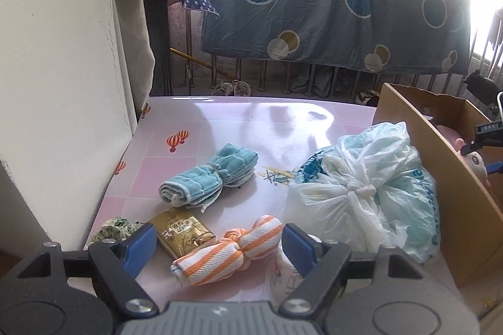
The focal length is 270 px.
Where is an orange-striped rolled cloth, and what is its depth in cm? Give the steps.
Position in the image: (231, 255)
Opposite edges: (221, 237), (240, 271)
Size in pixels = √((240 − 221)² + (271 − 237)²) = 39 px
Real size ≈ 4.1 cm
Distance from the camera = focal length × real size ÷ size in pixels = 270 × 4.1 ÷ 39 = 28.4 cm
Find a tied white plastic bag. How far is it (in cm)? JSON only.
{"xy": [360, 194], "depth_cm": 26.7}
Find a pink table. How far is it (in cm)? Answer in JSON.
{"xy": [252, 122], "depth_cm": 53.1}
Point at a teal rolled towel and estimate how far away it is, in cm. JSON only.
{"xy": [209, 179], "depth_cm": 35.7}
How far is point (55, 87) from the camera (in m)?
0.258
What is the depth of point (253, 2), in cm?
122.3
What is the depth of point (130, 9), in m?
0.420
